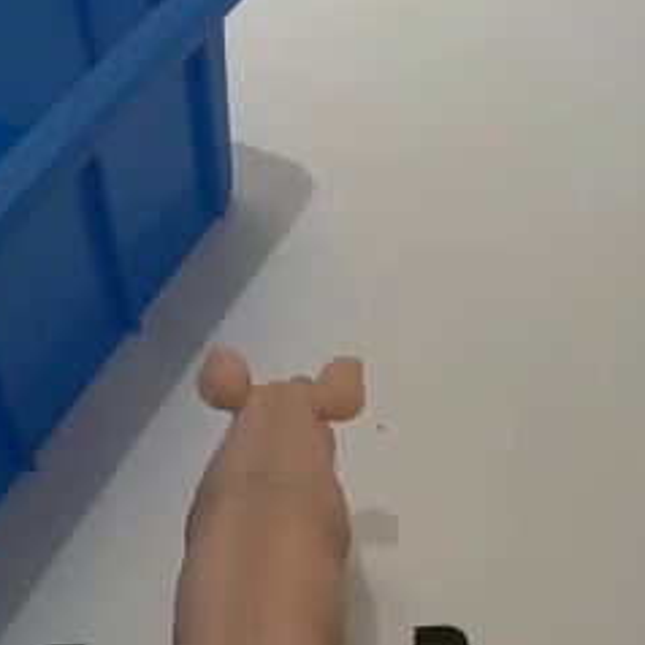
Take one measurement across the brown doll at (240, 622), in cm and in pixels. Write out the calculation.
Real size ≈ 2.6 cm
Edges: (177, 618), (342, 629)
Size in the image = √((342 - 177)² + (629 - 618)²) = 165 px
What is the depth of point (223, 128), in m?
0.279
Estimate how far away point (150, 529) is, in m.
0.232
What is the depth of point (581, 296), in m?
0.269
